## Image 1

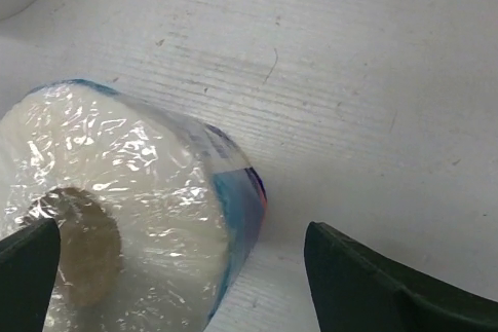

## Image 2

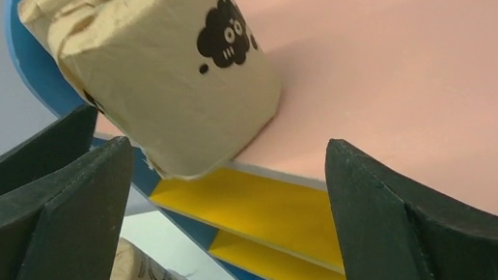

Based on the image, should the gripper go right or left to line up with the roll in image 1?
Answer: left
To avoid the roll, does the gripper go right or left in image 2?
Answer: right
